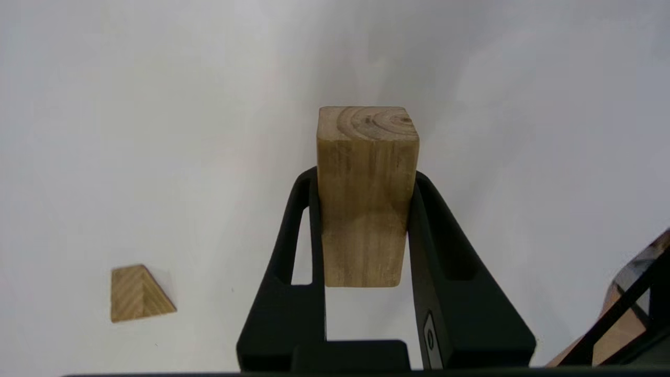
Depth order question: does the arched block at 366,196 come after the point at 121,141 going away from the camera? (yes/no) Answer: no
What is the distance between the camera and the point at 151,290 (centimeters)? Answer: 22.3 centimeters
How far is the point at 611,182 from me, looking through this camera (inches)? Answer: 7.1 inches
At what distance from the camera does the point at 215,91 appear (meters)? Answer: 0.161 meters
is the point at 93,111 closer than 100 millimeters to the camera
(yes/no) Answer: no
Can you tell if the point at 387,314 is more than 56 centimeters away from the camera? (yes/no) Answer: no
